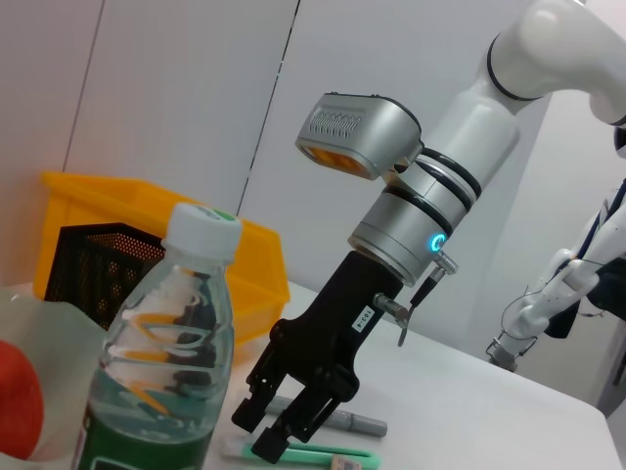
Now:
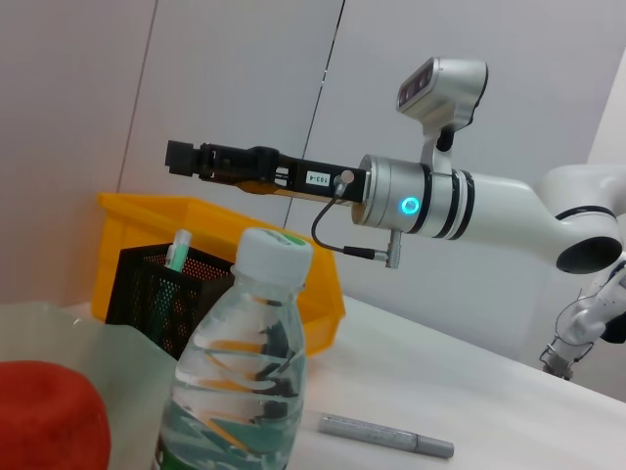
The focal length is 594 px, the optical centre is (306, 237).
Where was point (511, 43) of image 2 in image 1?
[461, 42]
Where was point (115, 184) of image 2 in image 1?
[61, 163]
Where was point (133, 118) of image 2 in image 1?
[81, 98]
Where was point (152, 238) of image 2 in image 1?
[95, 217]
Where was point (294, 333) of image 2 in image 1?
[222, 306]
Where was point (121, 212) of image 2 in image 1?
[65, 192]
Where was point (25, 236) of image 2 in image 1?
out of view
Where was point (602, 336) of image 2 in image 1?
[545, 331]
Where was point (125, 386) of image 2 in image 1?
[61, 362]
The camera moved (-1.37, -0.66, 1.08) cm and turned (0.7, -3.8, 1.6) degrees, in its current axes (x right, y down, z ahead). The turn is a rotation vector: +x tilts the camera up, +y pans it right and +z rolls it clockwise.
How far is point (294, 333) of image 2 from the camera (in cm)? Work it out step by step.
Match in image 1: (222, 306)
Lens distortion: small
Without the rotation = (222, 306) rotated by (-0.7, 3.8, -1.6) degrees = (264, 315)
Shift in x = 264 - 294 = -30 px
Pixels from centre = 264 - 306 = -42 px
Depth = (focal length * move right - pixels from centre * move ahead) / shift = (594 * (-1.37) - (-42) * 1.08) / (-30) = (-813.78 - (-45.36)) / (-30) = -768.42 / (-30) = 25.6 cm
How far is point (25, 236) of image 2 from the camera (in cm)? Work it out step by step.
Match in image 1: out of view, so can't triangulate
Estimated depth ~ 51.3 cm
